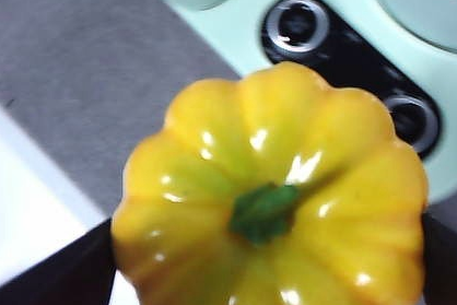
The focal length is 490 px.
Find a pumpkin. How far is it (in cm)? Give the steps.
Location: (270, 219)
Endpoints: (113, 220), (420, 220)
Span in the image = 420 − 113 = 307 px
Actual span ≈ 6.9 cm
Distance from the camera = focal length × actual span ÷ span in the image = 490 × 6.9 ÷ 307 = 11.0 cm
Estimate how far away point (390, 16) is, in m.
0.30
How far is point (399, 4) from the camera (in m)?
0.28
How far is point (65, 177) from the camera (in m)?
0.38
